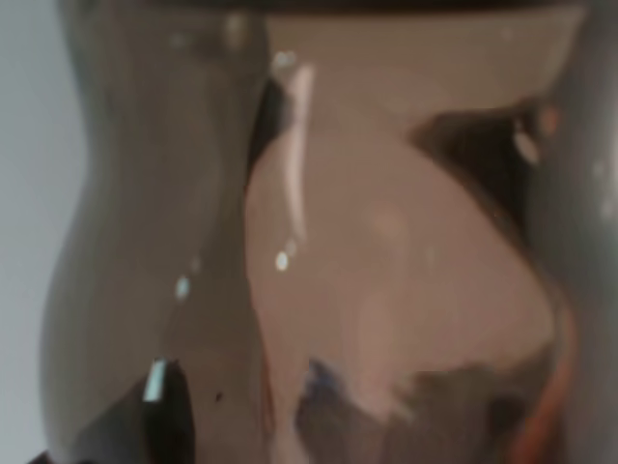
Point (24, 444) is at a depth of 326 mm.
Relative to the camera, point (48, 204) sits at a depth of 319 mm.
Point (35, 49) sits 307 mm from the camera.
